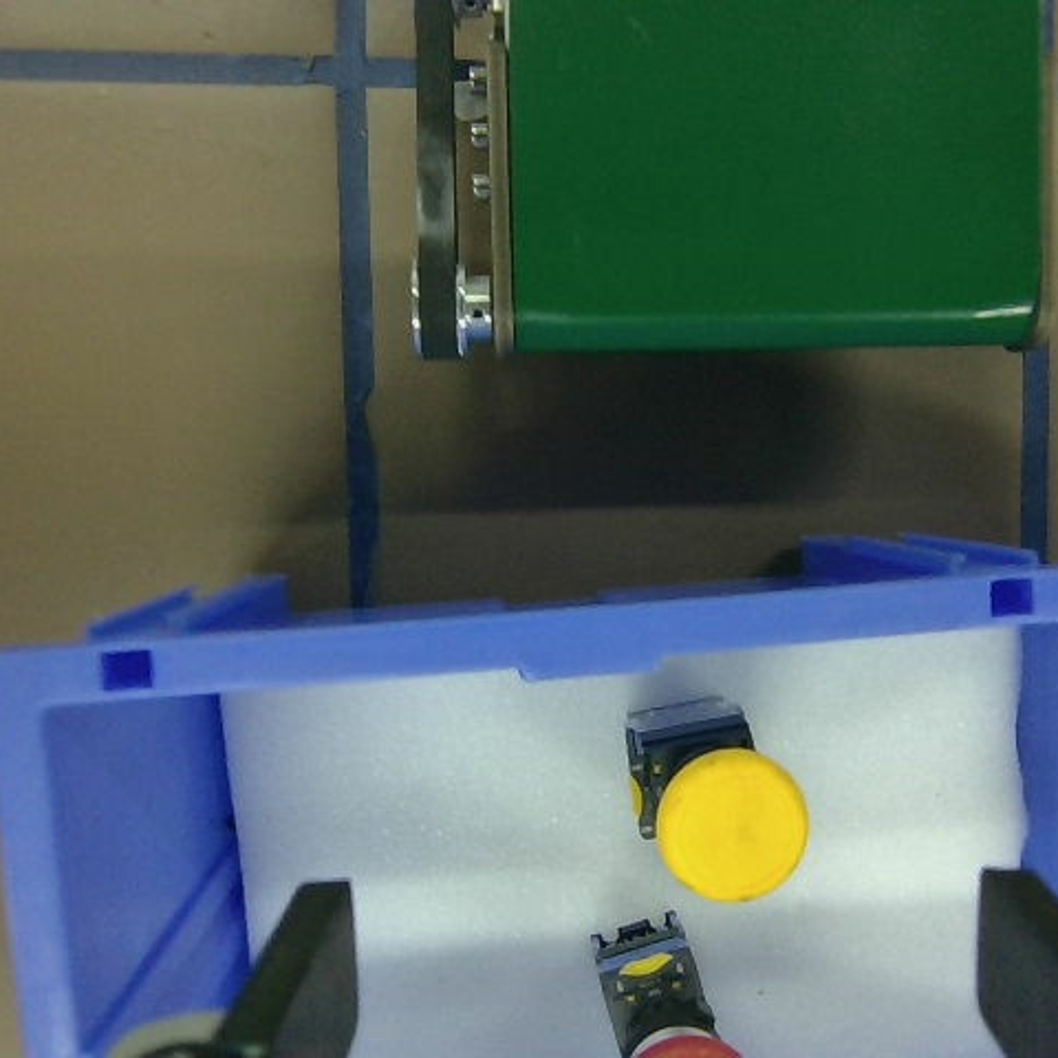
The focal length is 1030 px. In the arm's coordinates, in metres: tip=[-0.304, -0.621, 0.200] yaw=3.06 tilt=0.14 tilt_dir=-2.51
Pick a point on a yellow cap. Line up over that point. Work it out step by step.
Yellow cap: at (735, 825)
Going straight down, the gripper lands at: (566, 701)
Offset right in the image ≈ 0.037 m
Offset up in the image ≈ -0.020 m
Image right, in the arm's axes = (cos(yaw), sin(yaw)) = (cos(3.06), sin(3.06)) = (-0.997, 0.082)
Image up, in the arm's axes = (-sin(yaw), cos(yaw)) = (-0.082, -0.997)
Move = offset right · image right + offset up · image up = 0.037 · (-0.997, 0.082) + (-0.020) · (-0.082, -0.997) = (-0.035, 0.023) m
Goal = tip + move = (-0.304, -0.621) + (-0.035, 0.023) = (-0.339, -0.598) m
Length of the move = √((-0.035)² + 0.023²) = 0.042 m
Lined up already (within 0.02 m)? 0.042 ≥ 0.02, so no
